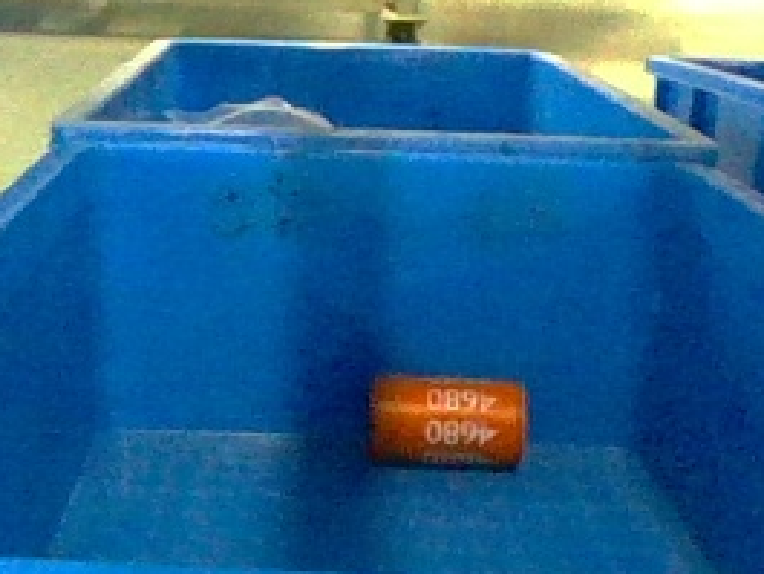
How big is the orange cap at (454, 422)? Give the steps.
Physical size ≈ 7.7 cm
Edges: (369, 419), (524, 426)
Apparent size = sqrt((524 - 369)^2 + (426 - 419)^2) = 155 px
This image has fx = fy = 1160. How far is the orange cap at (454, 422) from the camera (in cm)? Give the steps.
Depth = focal length * physical size / apparent size = 1160 * 7.7 / 155 = 57.6 cm
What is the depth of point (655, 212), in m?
0.583
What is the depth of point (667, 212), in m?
0.580
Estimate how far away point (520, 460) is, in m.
0.584
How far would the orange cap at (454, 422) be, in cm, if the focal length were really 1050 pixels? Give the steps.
Depth = focal length * physical size / apparent size = 1050 * 7.7 / 155 = 52.2 cm
